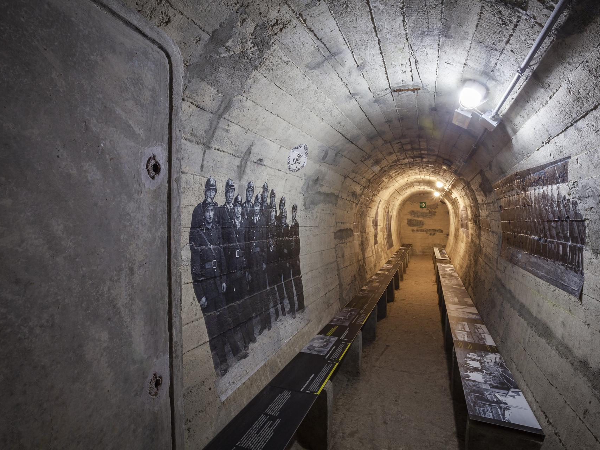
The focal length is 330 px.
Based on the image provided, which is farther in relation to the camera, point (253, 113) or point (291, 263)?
point (291, 263)

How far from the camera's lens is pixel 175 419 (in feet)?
4.23

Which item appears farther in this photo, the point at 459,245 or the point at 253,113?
the point at 459,245

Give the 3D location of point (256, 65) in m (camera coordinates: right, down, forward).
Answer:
(-0.38, -1.39, 2.89)

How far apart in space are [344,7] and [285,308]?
142 inches

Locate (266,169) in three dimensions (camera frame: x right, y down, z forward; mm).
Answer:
(-412, -684, 4103)

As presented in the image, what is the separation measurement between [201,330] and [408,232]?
2065cm

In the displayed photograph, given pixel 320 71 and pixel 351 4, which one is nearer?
pixel 351 4

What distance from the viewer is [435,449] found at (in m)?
3.95

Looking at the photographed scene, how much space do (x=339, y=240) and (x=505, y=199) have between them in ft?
11.2

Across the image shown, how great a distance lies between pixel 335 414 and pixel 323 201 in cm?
354

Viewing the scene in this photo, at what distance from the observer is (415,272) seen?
1625 centimetres

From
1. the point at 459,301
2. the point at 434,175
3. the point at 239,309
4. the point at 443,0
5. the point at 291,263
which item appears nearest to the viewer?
the point at 443,0

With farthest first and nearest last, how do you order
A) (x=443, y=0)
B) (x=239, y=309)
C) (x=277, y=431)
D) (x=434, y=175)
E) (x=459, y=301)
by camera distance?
(x=434, y=175)
(x=459, y=301)
(x=239, y=309)
(x=277, y=431)
(x=443, y=0)

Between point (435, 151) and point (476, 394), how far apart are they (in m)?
5.35

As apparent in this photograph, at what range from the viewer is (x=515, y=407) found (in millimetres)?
3201

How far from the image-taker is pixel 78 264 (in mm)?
996

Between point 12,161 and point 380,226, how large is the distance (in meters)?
13.4

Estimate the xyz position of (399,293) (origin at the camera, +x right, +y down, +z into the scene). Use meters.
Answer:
(3.62, 2.47, 11.90)

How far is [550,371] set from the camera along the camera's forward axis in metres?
3.20

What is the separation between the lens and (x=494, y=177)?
573 cm

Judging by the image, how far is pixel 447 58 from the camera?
3145 mm

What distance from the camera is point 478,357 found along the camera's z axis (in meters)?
4.33
